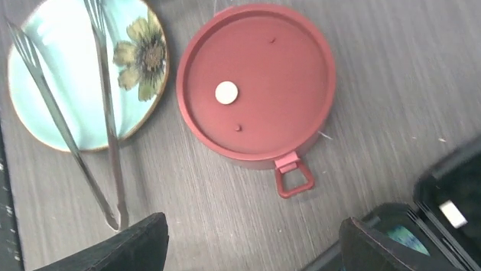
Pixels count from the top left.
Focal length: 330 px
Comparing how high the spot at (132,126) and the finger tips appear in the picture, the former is higher.
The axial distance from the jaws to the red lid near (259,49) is 21.2 centimetres.
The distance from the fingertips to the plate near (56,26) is 40.2 centimetres.
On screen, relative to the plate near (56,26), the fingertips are lower.
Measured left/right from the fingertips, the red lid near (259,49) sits 0.4 centimetres right.
